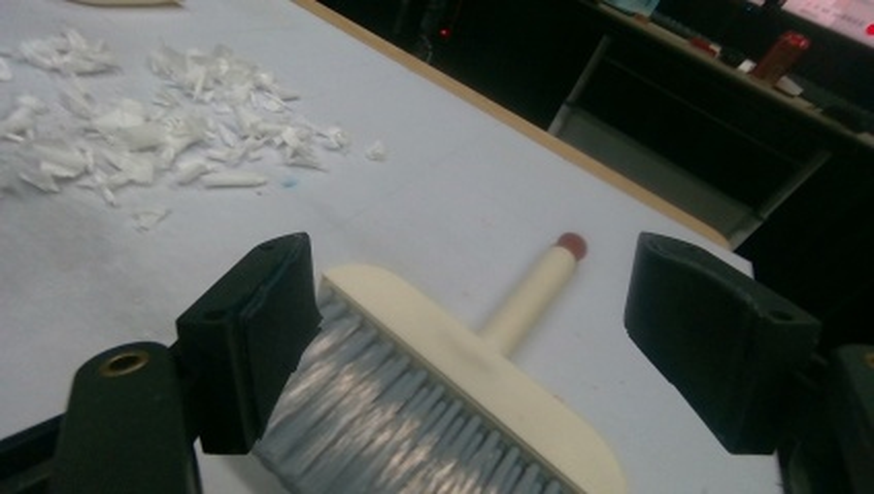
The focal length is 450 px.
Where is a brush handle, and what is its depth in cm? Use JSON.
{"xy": [520, 311], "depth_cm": 26.9}
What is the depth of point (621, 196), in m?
0.45
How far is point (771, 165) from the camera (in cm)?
139.4
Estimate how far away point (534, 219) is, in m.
0.36
